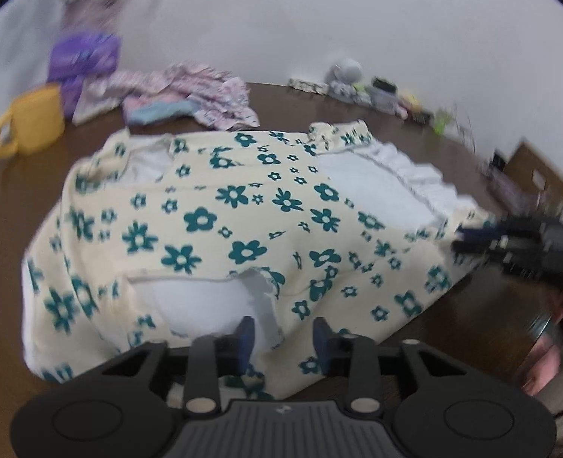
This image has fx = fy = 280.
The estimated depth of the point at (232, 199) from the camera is 26.3 centimeters.
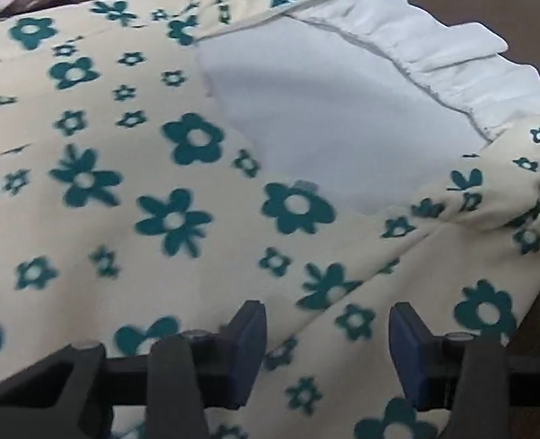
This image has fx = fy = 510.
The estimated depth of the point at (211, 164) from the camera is 22.3 centimeters.
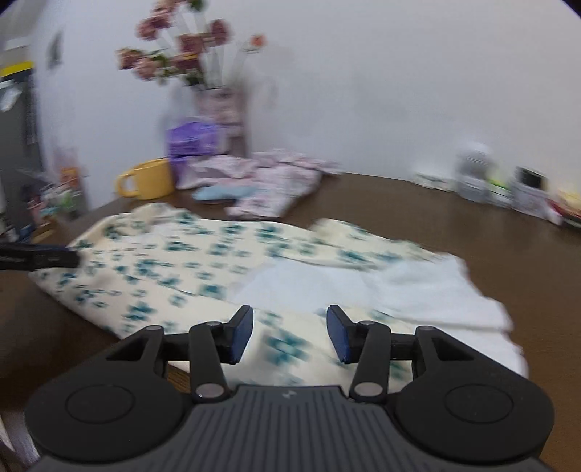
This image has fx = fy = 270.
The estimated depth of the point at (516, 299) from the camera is 22.8 centimeters.
